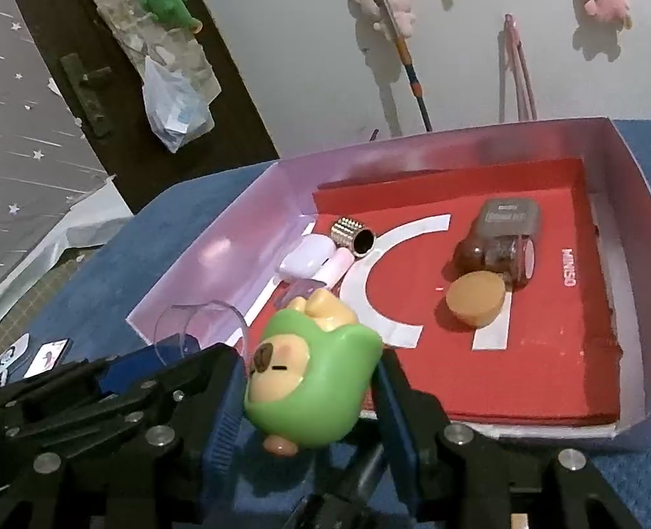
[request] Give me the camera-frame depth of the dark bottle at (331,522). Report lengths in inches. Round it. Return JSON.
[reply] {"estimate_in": 6}
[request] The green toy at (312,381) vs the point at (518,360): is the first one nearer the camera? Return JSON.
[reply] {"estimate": true}
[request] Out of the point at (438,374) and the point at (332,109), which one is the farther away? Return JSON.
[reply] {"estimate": "point at (332,109)"}
